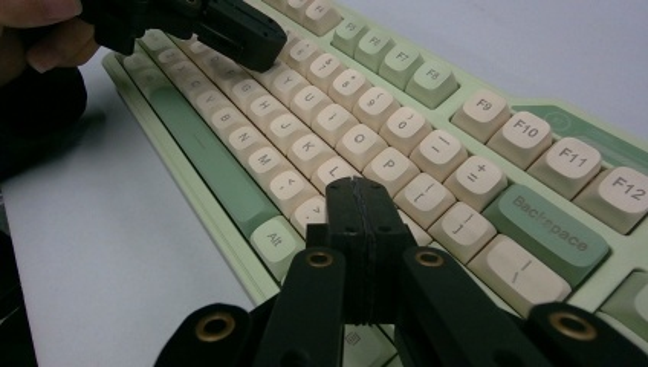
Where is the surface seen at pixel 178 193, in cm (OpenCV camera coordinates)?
(-8.1, 0.5, 18.6)

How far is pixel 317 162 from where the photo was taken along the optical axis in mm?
145

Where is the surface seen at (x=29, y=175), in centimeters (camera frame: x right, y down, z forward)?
(-19.0, -0.6, 21.3)

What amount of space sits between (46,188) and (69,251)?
56 mm

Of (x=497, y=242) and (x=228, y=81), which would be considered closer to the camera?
(x=497, y=242)

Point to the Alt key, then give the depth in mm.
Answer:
(272, 236), 132 mm

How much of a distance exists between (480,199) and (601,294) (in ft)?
0.149

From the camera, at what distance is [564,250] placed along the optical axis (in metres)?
0.106

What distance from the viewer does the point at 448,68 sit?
0.486ft

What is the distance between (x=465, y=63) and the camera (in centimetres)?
20.2

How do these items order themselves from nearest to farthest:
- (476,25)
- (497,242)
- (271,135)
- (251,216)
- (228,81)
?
(497,242) < (251,216) < (271,135) < (228,81) < (476,25)

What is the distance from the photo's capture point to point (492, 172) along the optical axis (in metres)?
0.123

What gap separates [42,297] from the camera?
0.542 ft

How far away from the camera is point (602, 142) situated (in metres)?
0.126

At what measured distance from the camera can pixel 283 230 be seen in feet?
0.434

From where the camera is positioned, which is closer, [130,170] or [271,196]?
[271,196]

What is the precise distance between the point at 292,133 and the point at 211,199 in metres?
0.048

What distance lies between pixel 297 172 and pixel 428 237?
61mm
